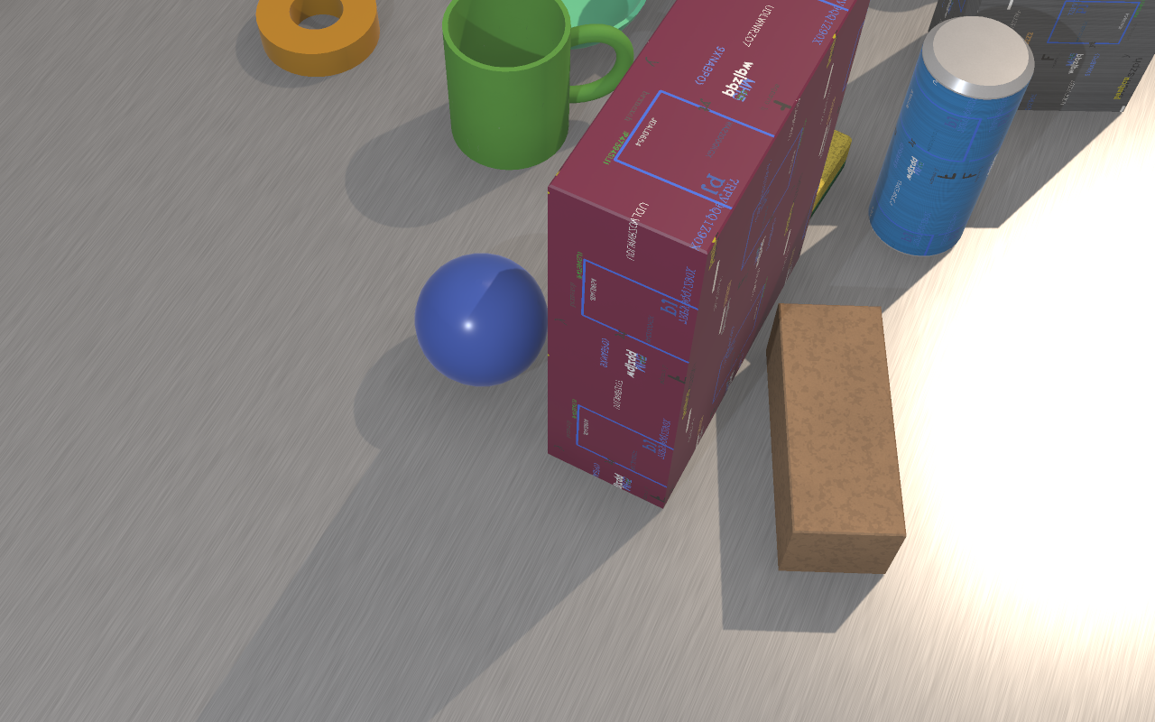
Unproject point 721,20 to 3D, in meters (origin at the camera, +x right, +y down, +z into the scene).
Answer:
(0.057, -0.135, 0.530)

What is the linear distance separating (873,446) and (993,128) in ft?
0.54

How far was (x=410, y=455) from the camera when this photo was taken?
665 mm

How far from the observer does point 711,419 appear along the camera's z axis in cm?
67.7

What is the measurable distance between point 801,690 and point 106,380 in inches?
14.88

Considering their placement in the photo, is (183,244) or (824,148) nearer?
(824,148)

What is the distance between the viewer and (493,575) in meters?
0.63

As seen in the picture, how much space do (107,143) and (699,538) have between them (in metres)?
0.41

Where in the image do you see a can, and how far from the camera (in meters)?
(948, 133), 0.646 meters

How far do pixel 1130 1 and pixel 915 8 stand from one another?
0.15 metres

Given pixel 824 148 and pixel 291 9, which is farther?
pixel 291 9

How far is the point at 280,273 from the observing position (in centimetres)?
72.0

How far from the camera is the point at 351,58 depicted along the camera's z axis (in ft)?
2.60

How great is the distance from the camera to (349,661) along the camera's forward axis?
0.61 meters

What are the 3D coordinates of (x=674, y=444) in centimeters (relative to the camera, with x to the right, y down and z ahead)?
(4.3, 3.7, 59.4)

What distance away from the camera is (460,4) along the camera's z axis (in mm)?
723

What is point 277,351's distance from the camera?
2.279 feet

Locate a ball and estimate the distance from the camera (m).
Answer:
[481,319], 0.634 m

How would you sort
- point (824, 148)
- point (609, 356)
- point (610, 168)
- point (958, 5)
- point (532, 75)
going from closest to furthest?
point (610, 168), point (609, 356), point (824, 148), point (532, 75), point (958, 5)
